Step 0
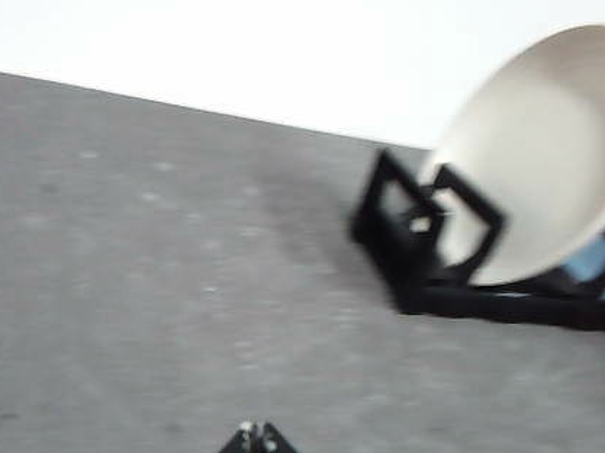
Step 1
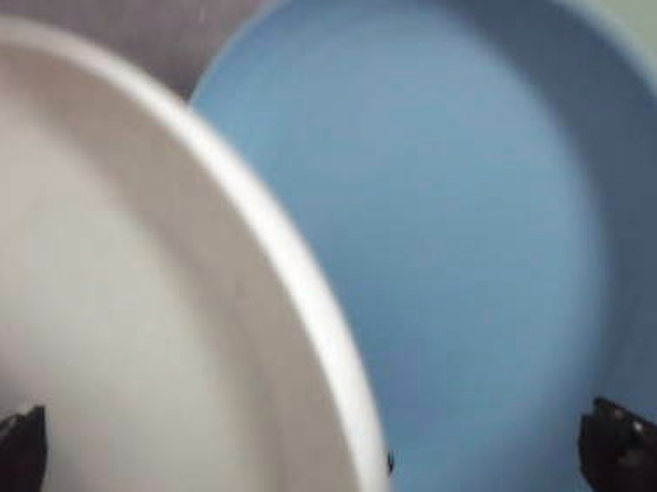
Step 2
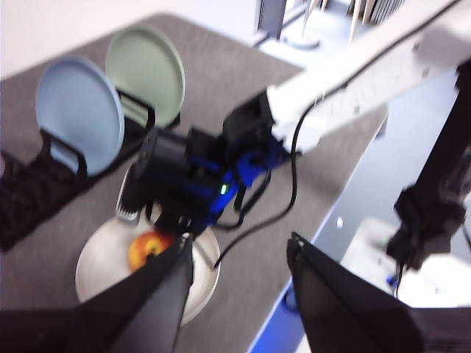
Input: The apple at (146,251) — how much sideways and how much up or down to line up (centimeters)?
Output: left 13.8 centimetres, down 20.0 centimetres
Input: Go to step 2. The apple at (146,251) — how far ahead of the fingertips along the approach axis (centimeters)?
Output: approximately 30.4 centimetres
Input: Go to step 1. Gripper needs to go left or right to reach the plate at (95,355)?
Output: left
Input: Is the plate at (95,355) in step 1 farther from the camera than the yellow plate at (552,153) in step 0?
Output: no
